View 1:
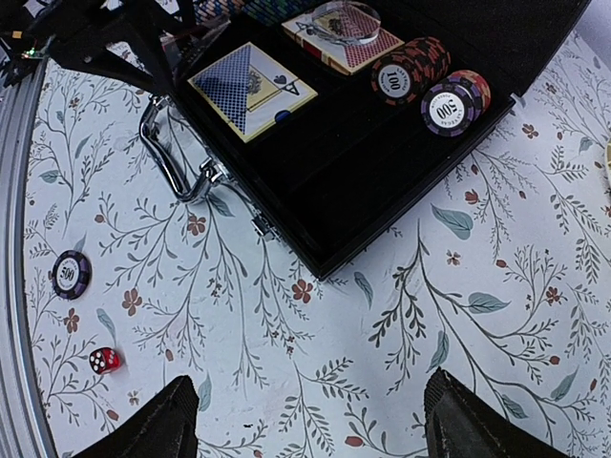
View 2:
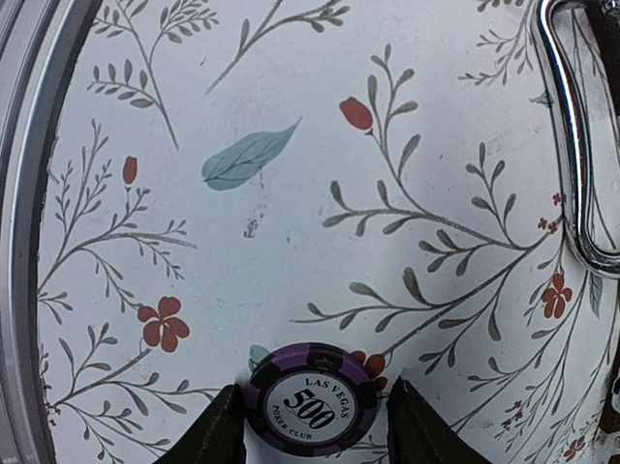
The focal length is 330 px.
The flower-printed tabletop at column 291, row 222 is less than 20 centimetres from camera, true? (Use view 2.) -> yes
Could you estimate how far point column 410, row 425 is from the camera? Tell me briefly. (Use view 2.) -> About 7.0 centimetres.
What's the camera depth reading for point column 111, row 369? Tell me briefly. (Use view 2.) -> 9.5 centimetres, roughly.
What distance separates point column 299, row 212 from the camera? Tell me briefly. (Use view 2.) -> Approximately 9.1 centimetres.
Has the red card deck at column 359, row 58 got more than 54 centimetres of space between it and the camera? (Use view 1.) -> no
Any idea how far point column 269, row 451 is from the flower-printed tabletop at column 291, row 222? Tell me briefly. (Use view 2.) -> 7.9 centimetres
